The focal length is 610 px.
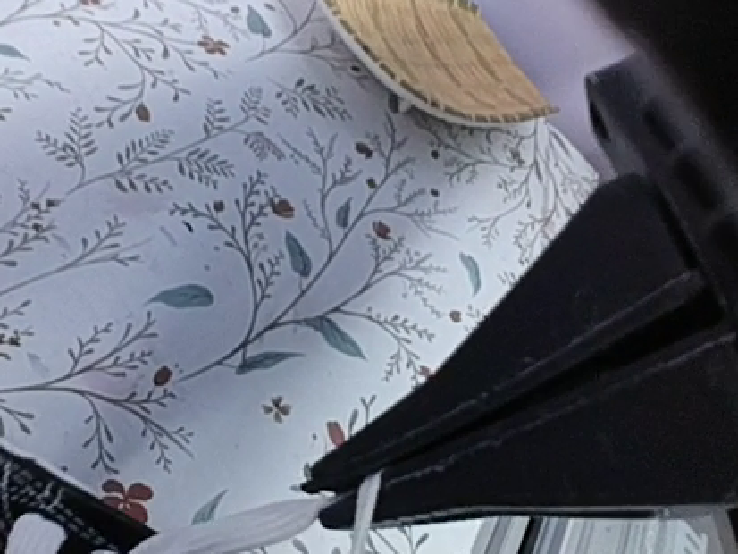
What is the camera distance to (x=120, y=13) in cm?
29.3

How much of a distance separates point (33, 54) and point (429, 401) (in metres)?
0.257

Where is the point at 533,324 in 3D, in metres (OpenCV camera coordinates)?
(0.024, 0.007, 0.086)

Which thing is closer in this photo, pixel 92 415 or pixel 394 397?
pixel 92 415

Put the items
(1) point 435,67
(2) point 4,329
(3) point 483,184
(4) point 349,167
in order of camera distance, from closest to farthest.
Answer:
(2) point 4,329
(4) point 349,167
(3) point 483,184
(1) point 435,67

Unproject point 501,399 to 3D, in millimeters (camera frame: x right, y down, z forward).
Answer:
(20, 18, 87)

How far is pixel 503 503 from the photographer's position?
0.083 meters

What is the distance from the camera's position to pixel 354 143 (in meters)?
0.338

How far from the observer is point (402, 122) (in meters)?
0.379

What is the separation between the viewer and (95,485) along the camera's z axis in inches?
6.64

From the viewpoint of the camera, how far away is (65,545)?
0.351 feet

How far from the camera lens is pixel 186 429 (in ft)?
0.646

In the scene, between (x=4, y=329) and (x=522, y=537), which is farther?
(x=522, y=537)

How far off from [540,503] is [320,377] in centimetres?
16.6

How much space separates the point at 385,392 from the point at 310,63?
21.4cm

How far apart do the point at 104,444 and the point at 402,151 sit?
248 millimetres

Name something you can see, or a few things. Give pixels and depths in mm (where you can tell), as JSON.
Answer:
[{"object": "woven straw tray", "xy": [429, 49], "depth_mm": 443}, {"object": "white lace", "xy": [197, 537]}]

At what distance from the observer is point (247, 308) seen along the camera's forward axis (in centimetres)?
23.8
